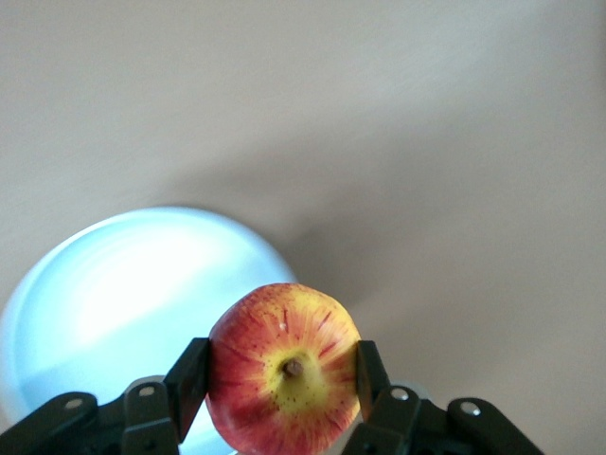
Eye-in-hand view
Operator: Of the surface at <293, 441> and the surface at <461, 160>, which sits deeper in the scene?
Robot: the surface at <461, 160>
Operator: How far is the surface at <292, 221> from me, looking through this camera? I need it in centimetres.
Robot: 29.3 cm
Operator: Report the depth value at the surface at <371, 60>. I need it in centimetres.
Robot: 29.4 cm
Operator: Quick one: depth of the surface at <109, 68>? I need it in centimetres.
Robot: 25.1 cm
Operator: please estimate depth for the surface at <448, 381>
I need it in centimetres.
Robot: 34.6 cm
Operator: What depth does the camera see the surface at <265, 433> at? I need it in centimetres.
Robot: 13.0 cm
